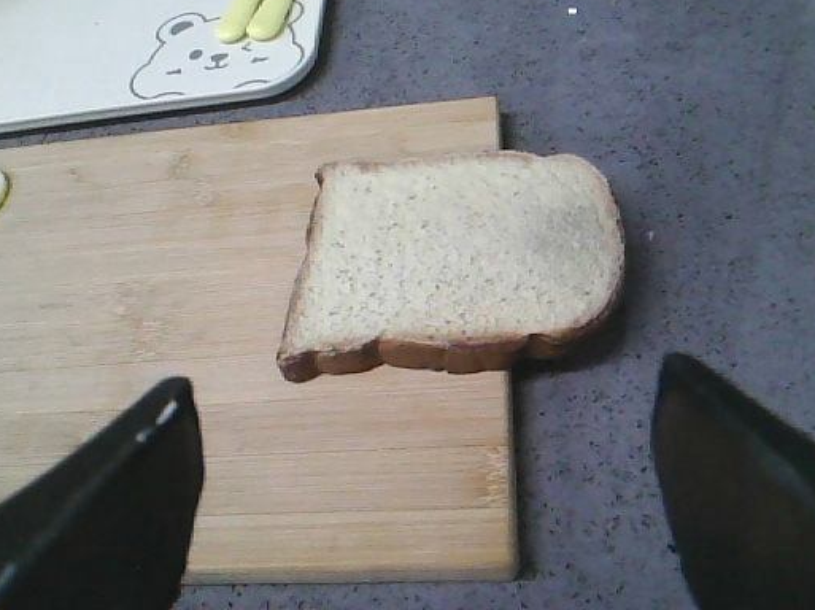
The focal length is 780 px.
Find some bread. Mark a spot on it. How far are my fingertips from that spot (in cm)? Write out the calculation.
Where the fingertips would meet: pixel (437, 425), depth: about 11.7 cm
Bread: pixel (455, 262), depth: about 32.4 cm
Ahead = object depth - fingertip depth = 32.4 - 11.7 = 20.7 cm
Right of the fingertips: about 1.3 cm
Down from the fingertips: about -1.0 cm
Distance = sqrt(ahead^2 + right^2 + down^2) = sqrt(20.7^2 + 1.3^2 + (-1.0)^2) = 20.8 cm
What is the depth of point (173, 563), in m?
0.099
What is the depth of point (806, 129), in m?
0.382
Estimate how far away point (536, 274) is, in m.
0.313
